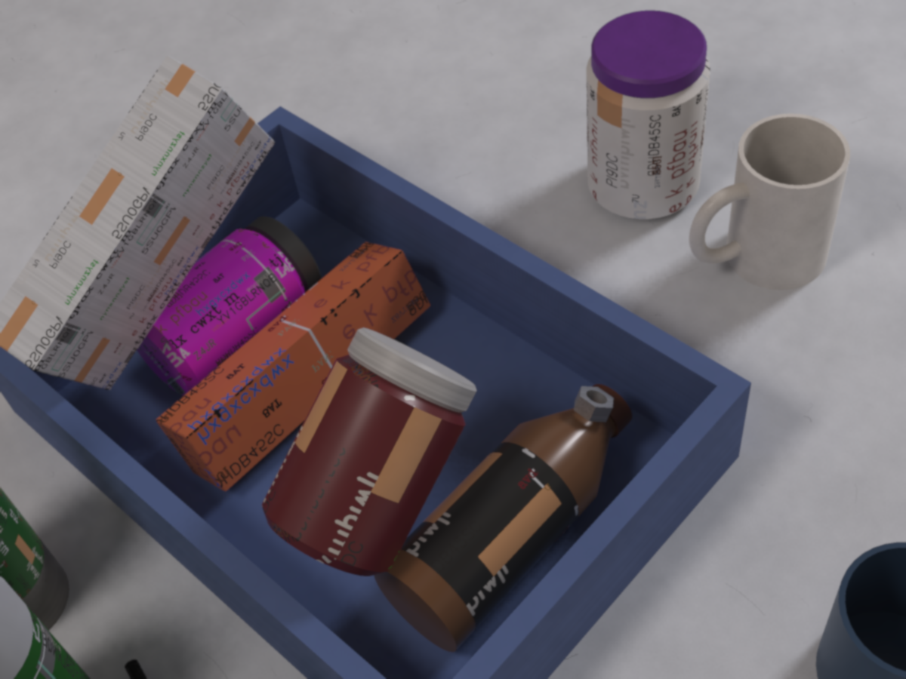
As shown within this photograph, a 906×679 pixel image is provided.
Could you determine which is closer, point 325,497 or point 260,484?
point 325,497

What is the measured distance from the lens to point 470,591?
60.8 centimetres

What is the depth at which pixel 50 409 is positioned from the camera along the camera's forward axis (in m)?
0.677

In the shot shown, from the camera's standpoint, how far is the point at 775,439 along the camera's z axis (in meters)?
0.705

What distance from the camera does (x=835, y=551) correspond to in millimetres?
658

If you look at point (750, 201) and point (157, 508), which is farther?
point (750, 201)

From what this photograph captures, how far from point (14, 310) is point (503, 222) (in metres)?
0.342

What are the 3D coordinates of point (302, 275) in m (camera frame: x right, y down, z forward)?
(-0.096, -0.041, 0.760)

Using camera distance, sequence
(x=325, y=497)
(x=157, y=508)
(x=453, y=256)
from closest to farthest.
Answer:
(x=325, y=497) < (x=157, y=508) < (x=453, y=256)

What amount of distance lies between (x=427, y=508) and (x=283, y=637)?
126mm

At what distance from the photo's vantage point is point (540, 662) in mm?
605

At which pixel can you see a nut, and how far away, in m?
(593, 404), 0.656 m

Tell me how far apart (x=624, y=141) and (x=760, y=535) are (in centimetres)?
26.4

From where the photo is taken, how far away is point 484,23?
3.194 feet

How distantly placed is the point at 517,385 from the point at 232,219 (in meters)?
0.236

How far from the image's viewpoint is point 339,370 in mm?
586

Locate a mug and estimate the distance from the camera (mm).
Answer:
[775, 213], 721 mm

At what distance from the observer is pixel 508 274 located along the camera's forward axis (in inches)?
28.45

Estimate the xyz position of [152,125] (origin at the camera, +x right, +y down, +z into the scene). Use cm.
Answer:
(-16.2, -11.5, 63.9)
